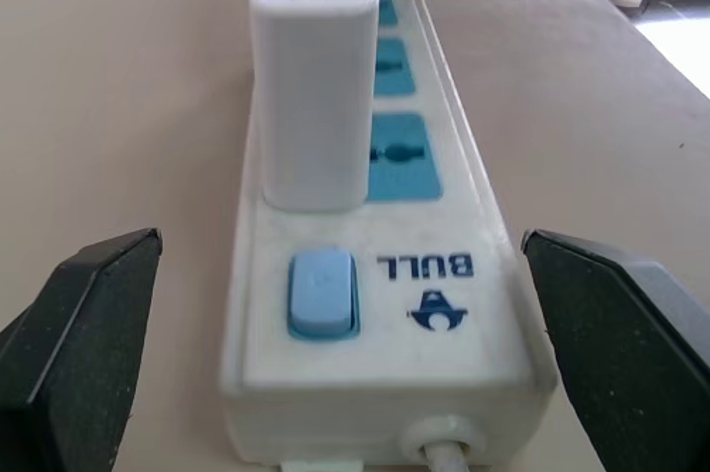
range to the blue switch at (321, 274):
10.6 cm
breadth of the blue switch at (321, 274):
1.3 cm
